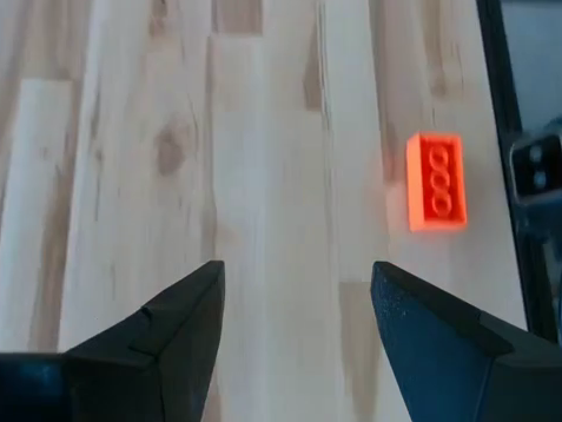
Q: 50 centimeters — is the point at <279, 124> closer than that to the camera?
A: Yes.
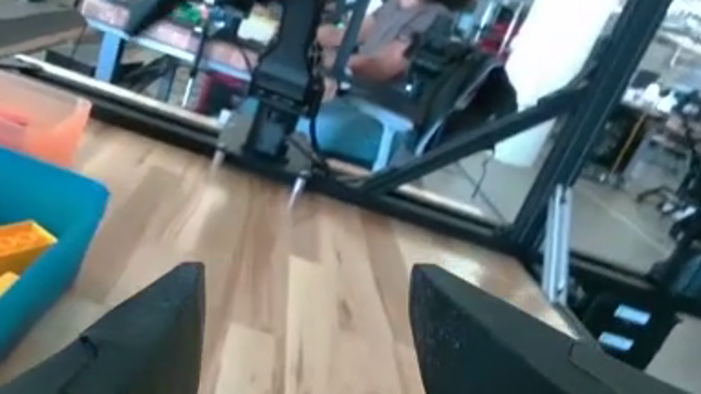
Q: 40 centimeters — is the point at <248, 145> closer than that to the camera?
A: No.
